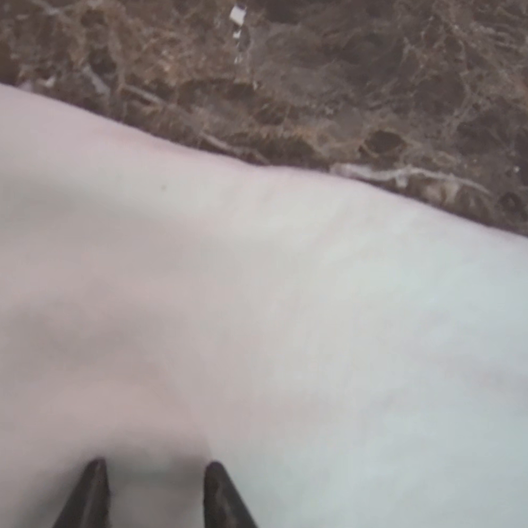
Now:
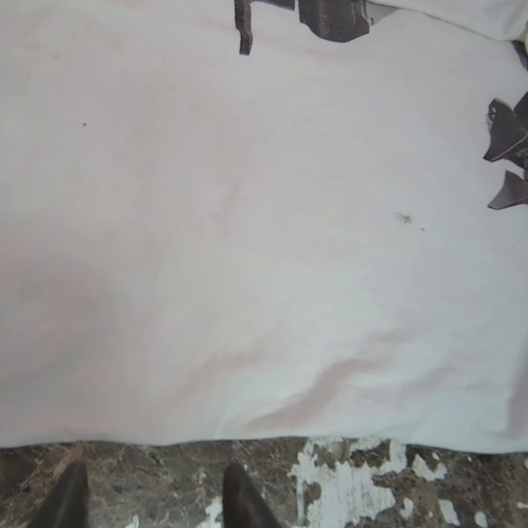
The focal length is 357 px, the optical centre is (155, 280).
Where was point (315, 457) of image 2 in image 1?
out of view
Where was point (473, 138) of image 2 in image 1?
out of view
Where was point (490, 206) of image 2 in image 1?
out of view
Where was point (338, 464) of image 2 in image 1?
out of view
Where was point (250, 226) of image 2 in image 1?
out of view
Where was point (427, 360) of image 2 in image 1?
out of view
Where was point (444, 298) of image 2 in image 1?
out of view
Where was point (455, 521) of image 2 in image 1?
out of view
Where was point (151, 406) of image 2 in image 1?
out of view
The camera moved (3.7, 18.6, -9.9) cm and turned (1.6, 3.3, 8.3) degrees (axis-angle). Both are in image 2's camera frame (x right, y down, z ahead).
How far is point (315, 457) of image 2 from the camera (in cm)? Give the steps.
Same point in image 1: out of view, so can't triangulate
Estimated depth ≈ 18.0 cm
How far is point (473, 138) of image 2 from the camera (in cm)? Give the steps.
Same point in image 1: out of view, so can't triangulate
Estimated depth ≈ 23.8 cm
